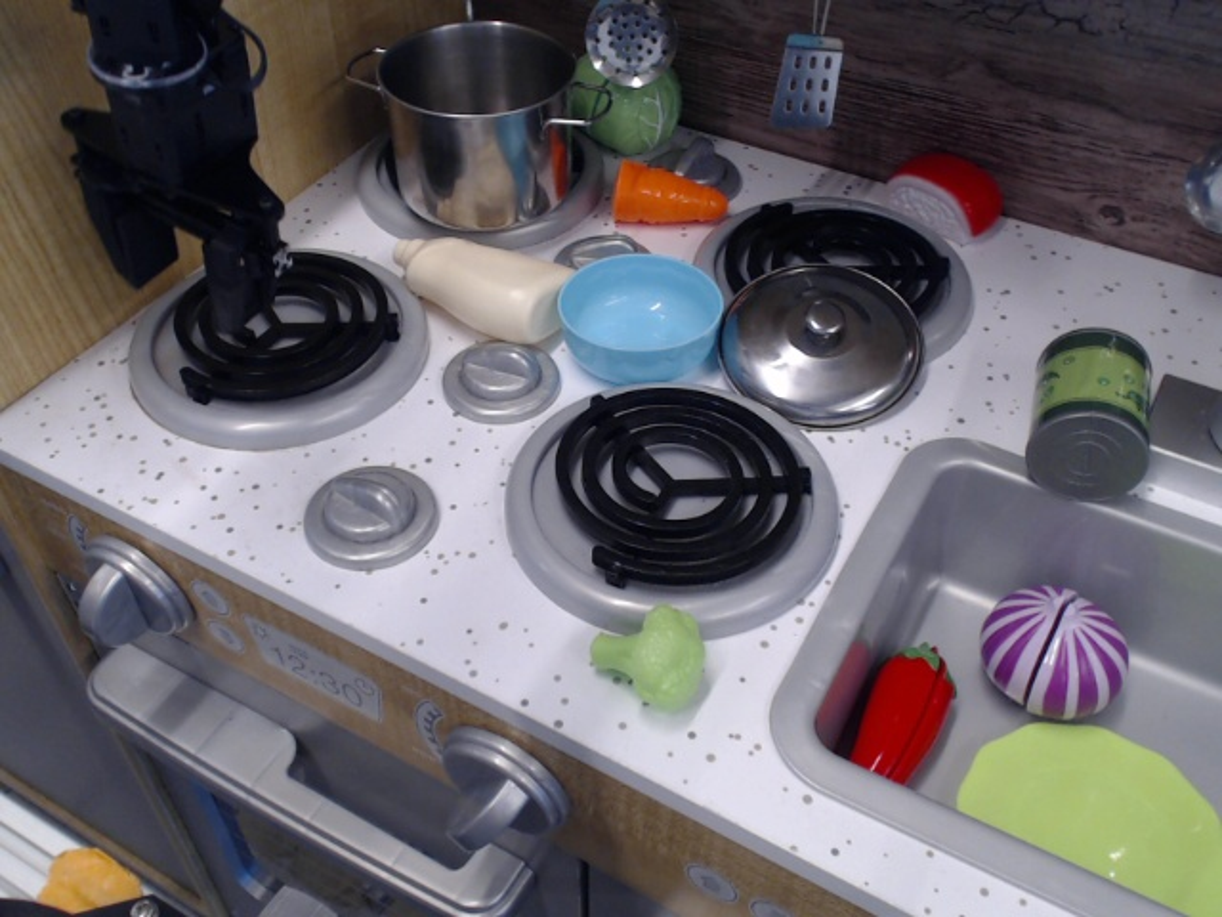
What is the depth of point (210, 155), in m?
0.43
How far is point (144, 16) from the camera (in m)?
0.38
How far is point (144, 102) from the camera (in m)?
0.40
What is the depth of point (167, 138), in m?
0.41
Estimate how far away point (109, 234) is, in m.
0.46
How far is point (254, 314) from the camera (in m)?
0.47
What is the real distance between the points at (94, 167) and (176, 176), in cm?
5.1
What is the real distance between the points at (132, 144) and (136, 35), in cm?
4.7
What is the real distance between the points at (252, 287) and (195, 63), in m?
0.09
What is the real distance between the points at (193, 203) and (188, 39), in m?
0.07
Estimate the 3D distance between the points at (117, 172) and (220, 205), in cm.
6.0
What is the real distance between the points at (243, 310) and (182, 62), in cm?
9.7
